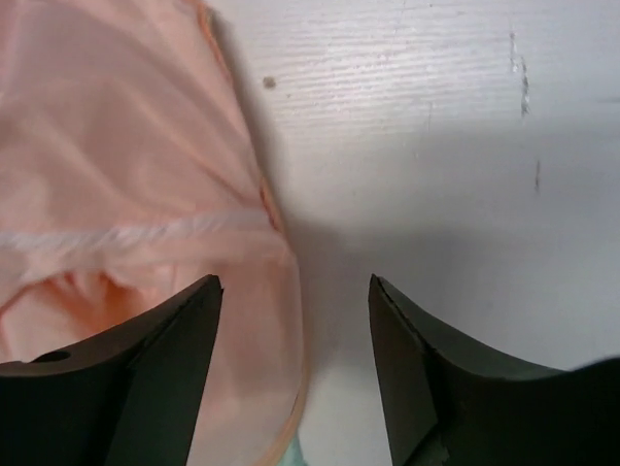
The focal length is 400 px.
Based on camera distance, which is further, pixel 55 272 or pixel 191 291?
pixel 55 272

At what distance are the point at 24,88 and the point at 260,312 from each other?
0.150 meters

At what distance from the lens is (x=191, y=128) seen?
186mm

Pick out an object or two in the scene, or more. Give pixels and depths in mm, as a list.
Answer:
- peach hem [280,326]: 195 mm

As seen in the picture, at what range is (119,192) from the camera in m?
0.188

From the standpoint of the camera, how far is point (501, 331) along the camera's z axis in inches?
7.56

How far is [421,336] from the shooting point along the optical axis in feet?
0.291

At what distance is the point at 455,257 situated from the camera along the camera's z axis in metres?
0.189

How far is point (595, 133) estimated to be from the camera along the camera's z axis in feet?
0.533

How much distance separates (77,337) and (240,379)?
0.077 m

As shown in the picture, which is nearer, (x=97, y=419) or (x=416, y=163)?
(x=97, y=419)

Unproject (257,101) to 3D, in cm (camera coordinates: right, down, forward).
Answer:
(-2.5, -6.3, 19.5)

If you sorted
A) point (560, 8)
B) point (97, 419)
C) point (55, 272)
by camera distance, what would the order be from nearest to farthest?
point (97, 419) < point (560, 8) < point (55, 272)

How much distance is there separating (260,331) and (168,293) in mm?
46

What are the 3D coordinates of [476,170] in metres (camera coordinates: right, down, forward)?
(0.073, -0.027, 0.177)

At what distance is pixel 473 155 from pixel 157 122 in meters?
0.144

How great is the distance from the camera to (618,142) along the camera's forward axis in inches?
6.34

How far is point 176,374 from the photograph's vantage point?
3.87 inches
